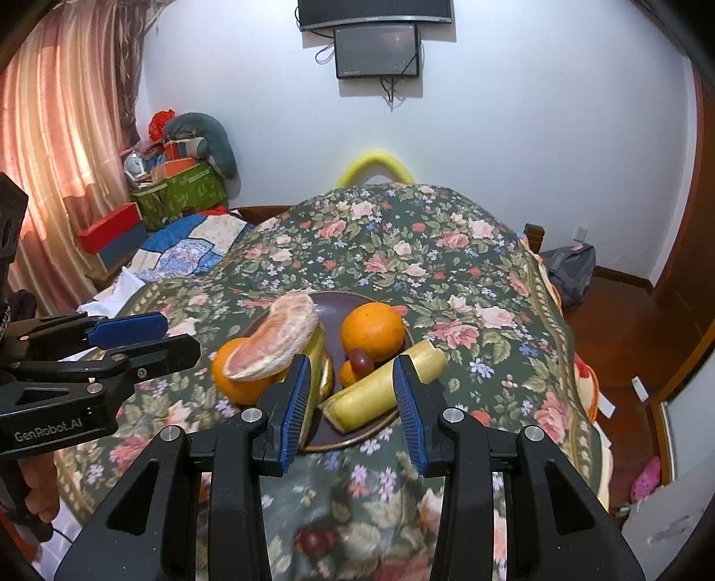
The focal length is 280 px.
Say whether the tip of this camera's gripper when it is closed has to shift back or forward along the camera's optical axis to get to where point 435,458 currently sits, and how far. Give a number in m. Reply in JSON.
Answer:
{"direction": "back", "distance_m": 0.065}

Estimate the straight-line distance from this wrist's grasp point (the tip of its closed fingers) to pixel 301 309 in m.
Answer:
0.114

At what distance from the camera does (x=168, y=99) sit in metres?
1.236

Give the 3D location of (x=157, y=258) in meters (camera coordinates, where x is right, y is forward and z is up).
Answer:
(-0.674, 0.800, 0.135)

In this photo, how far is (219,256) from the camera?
2.836 ft

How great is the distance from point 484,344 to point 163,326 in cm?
30.6

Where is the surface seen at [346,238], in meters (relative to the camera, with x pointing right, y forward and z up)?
(-0.006, 0.544, 0.115)

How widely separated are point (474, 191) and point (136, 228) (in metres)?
1.610

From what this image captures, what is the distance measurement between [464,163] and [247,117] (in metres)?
1.230

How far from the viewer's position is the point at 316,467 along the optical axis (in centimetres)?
19.4

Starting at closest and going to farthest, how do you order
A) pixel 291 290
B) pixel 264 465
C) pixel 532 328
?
1. pixel 264 465
2. pixel 532 328
3. pixel 291 290

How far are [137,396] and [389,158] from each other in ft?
4.548

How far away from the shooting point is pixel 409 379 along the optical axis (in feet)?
0.334

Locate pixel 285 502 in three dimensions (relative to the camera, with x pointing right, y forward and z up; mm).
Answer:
(-50, 168, -161)

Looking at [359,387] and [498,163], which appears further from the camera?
[498,163]

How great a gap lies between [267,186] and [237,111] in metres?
0.522

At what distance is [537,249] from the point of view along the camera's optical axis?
73.2 centimetres

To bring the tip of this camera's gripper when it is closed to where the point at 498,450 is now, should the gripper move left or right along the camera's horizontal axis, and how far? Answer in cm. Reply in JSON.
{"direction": "right", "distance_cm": 4.1}

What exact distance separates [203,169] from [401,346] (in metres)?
1.650

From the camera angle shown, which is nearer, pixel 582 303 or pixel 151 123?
pixel 582 303

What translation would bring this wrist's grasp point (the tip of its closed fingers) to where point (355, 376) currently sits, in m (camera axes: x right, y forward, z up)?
(0.004, 0.106, -0.033)

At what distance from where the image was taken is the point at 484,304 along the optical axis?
356 mm

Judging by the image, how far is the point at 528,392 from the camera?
22.9 centimetres

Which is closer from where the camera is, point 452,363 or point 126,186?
point 452,363

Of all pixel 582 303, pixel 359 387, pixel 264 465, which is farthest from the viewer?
pixel 582 303

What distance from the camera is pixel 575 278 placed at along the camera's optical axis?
0.980m

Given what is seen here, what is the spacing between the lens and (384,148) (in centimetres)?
125.7
